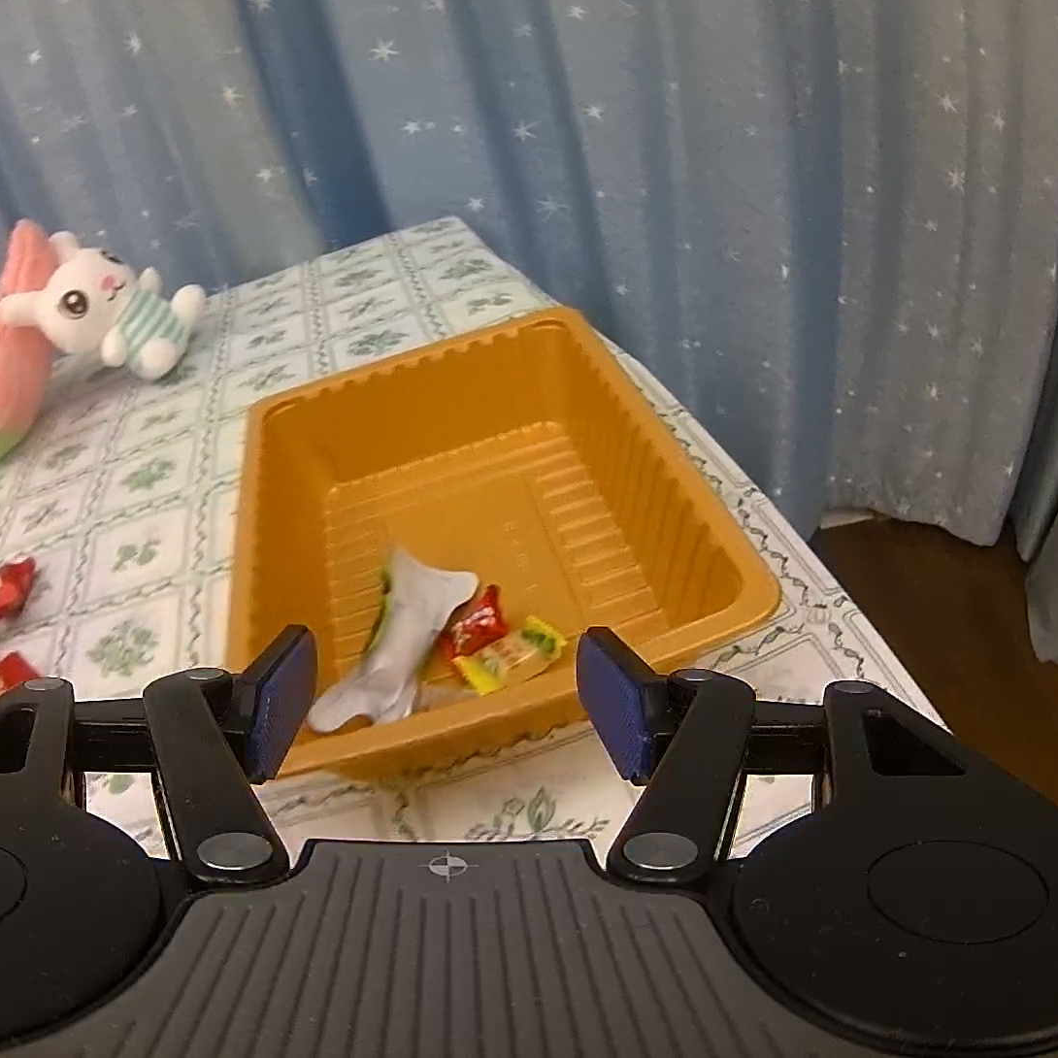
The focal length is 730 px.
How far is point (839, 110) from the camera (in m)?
0.793
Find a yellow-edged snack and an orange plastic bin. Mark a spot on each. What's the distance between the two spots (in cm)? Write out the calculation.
Yellow-edged snack: at (526, 652), depth ≈ 31.2 cm
Orange plastic bin: at (510, 455), depth ≈ 45.1 cm
Offset across the image ≈ 8.9 cm
Depth offset = 45.1 - 31.2 = 13.9 cm
Total distance = √(offset across the image² + depth offset²) = √(8.9² + 13.9²) = 16.5 cm
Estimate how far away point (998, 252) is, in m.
0.822
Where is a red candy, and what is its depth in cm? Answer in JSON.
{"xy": [478, 626], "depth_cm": 32.4}
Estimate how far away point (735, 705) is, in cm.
8.4
